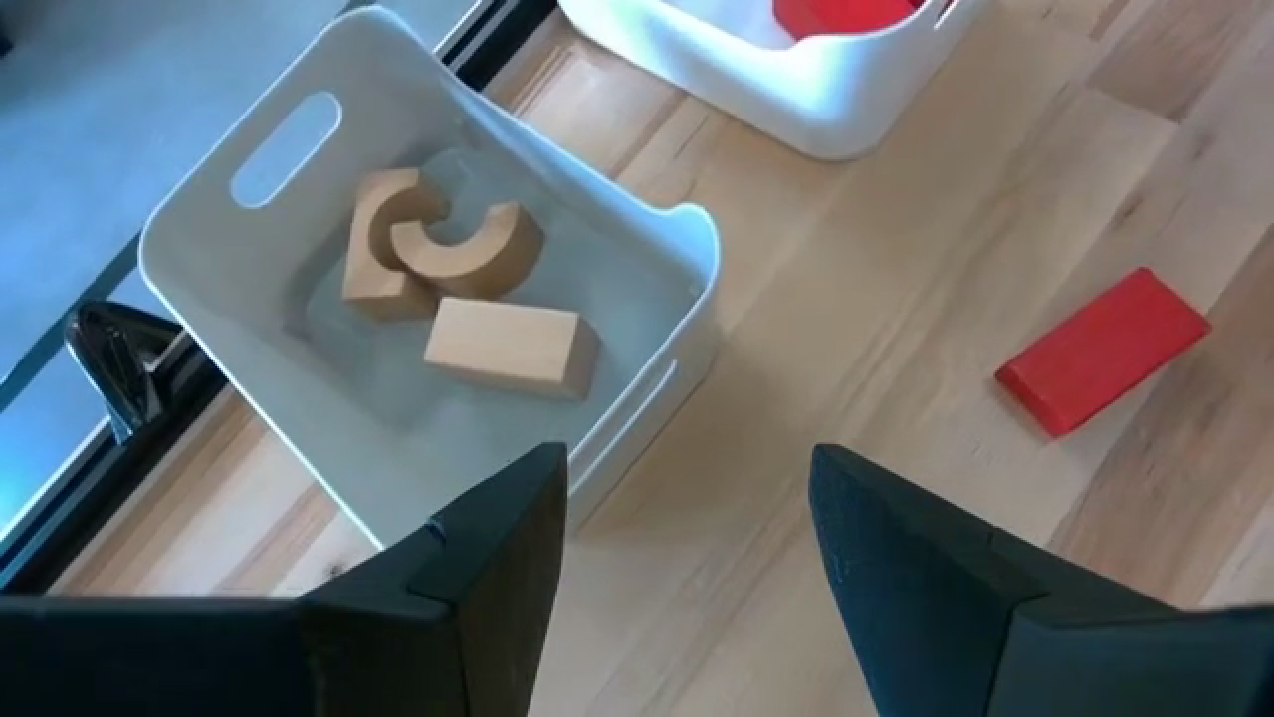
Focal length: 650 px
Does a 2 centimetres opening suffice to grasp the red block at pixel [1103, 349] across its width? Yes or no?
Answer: no
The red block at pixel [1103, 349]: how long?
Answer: 6.4 centimetres
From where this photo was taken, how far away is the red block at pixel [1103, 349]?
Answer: 22.1 centimetres
